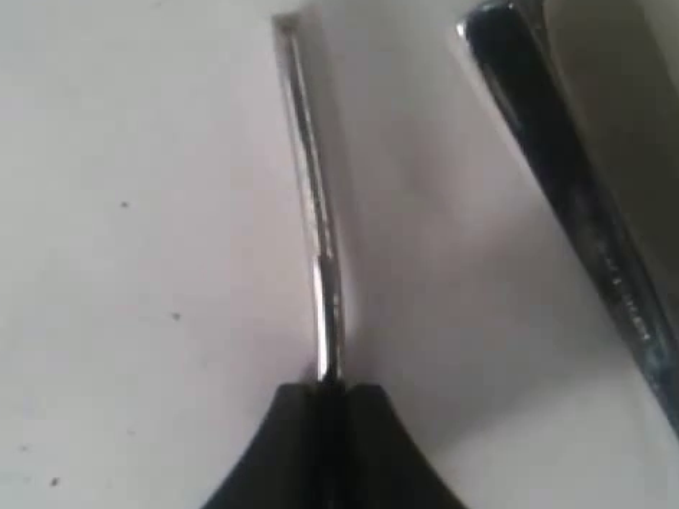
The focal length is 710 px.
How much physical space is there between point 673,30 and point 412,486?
82 mm

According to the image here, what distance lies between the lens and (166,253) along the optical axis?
0.368 ft

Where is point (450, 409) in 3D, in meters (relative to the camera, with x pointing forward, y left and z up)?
(0.124, -0.019, -0.027)

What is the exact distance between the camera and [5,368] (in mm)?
112

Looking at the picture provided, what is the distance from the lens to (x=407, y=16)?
11.0 centimetres

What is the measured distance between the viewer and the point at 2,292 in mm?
110

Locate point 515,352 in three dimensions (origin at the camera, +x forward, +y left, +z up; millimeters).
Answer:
(123, -30, -17)

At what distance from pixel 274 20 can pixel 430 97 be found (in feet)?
0.089

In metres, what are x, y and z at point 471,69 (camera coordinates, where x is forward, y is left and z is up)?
(0.113, -0.021, 0.029)

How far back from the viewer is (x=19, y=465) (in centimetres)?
11.6

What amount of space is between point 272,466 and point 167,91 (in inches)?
2.26

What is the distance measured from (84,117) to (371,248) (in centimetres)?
4.9

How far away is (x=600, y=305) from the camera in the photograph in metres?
0.123

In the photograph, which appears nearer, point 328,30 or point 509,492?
point 328,30

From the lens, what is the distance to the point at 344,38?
10.9 centimetres

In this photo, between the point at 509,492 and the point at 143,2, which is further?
the point at 509,492

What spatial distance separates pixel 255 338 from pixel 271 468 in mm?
31

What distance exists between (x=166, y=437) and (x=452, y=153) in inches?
2.63

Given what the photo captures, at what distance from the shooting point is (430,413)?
0.123 m

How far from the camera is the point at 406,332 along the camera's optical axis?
12.0cm

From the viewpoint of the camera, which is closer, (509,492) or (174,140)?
(174,140)
